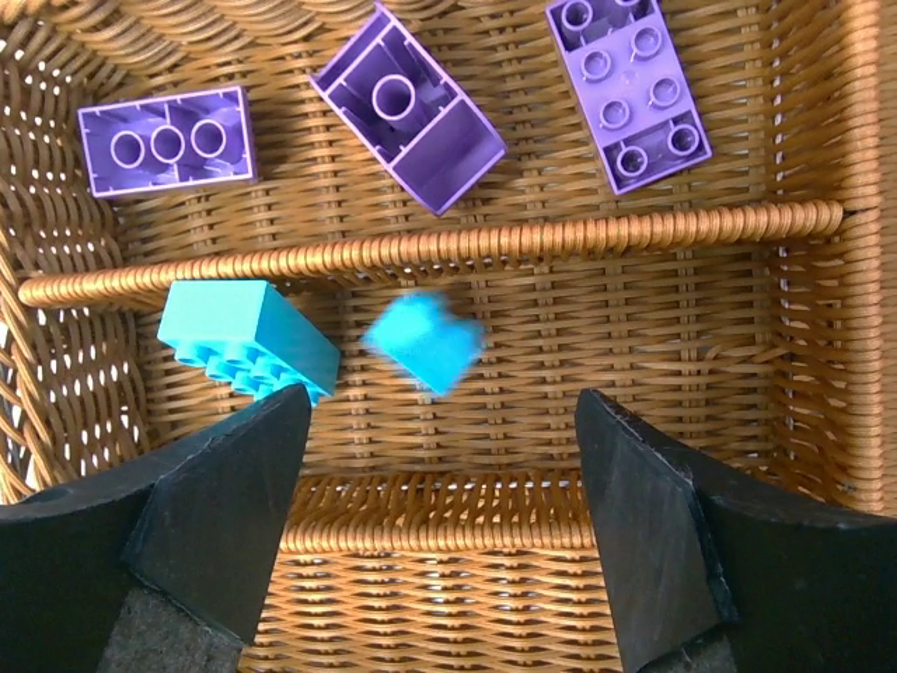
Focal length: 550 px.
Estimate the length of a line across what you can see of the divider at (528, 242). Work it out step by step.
Physical size ≈ 24.7 cm
Edges: (18, 291), (843, 213)
Size in pixels = √((843 − 18)² + (291 − 213)²) = 829 px
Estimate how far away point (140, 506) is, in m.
0.07
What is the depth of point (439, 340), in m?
0.19
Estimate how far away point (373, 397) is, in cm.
21.9
